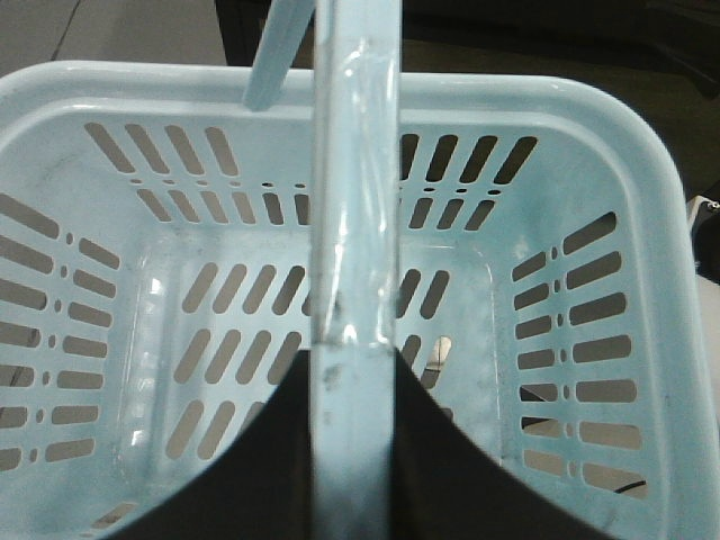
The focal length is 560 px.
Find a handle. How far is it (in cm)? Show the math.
Position in the image: (354, 169)
Endpoints: (311, 269), (397, 270)
Size in pixels = √((397 - 311)² + (270 - 269)²) = 86 px
True size ≈ 1.5 cm
Distance = focal length × true size / size in pixels = 560 × 1.5 / 86 = 9.8 cm
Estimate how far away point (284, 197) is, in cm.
30.6
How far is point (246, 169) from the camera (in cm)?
27.2
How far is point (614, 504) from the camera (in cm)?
21.4
